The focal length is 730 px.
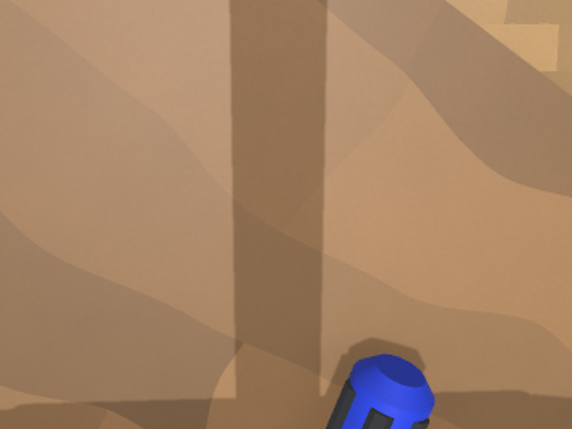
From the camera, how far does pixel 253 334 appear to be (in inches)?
5.54

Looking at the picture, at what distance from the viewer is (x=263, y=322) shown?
14.0 cm

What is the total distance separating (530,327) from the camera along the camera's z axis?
0.14 metres

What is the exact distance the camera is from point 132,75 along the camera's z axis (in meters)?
0.12

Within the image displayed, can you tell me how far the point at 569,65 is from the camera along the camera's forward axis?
12.7 centimetres

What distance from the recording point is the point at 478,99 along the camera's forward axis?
4.99 inches

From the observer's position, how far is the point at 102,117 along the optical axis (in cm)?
12.3
